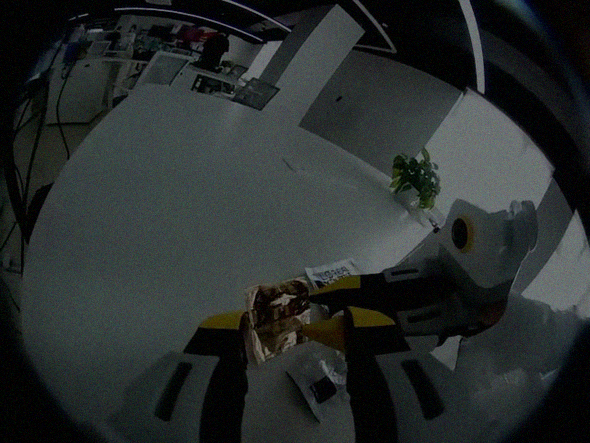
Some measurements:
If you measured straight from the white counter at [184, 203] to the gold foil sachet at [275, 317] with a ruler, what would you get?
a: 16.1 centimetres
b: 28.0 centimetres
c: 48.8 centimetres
a
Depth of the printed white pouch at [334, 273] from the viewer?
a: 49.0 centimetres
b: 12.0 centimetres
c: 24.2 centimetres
c
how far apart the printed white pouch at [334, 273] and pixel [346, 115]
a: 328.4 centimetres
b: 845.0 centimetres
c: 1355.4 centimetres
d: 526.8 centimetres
a
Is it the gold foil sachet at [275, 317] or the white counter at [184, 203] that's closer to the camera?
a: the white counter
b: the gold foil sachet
b
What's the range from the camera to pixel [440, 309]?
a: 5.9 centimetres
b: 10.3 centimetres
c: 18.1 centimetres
b
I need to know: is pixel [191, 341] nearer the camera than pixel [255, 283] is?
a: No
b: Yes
b
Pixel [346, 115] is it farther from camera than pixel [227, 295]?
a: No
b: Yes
b
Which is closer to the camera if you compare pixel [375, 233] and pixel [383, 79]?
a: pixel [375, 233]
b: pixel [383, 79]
a
